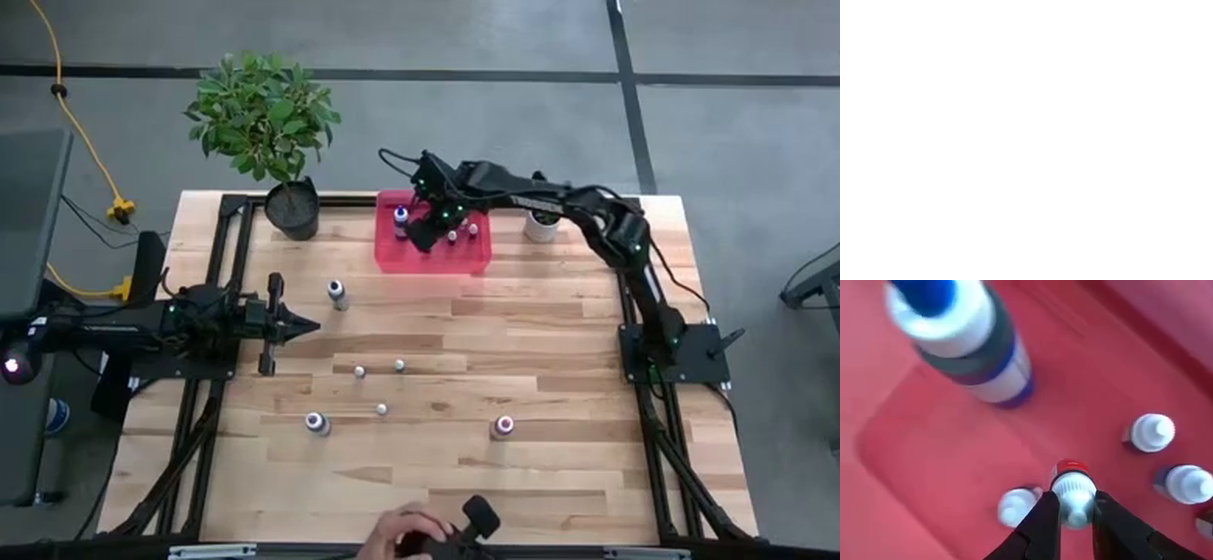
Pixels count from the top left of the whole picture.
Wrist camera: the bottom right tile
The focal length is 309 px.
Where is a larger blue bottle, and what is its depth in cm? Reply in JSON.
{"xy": [968, 346], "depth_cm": 9.3}
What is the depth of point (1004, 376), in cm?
12.2
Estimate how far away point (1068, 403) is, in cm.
17.6
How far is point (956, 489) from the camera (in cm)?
18.2
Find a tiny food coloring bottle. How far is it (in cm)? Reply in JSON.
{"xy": [1072, 497], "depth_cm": 10.2}
